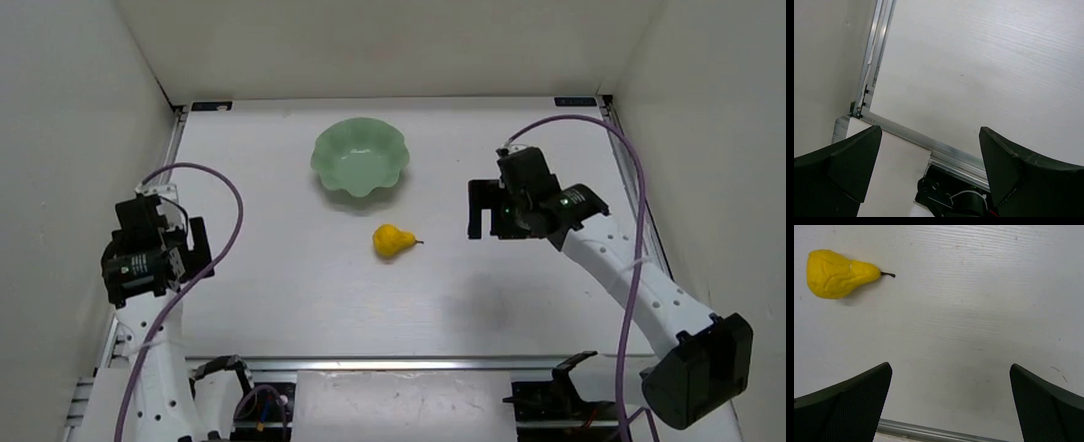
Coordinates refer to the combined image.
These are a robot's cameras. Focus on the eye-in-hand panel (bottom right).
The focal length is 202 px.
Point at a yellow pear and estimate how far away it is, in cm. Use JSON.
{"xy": [838, 273], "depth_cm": 25.1}
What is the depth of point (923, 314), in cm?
29.9
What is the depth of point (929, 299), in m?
0.291
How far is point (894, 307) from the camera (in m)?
0.303
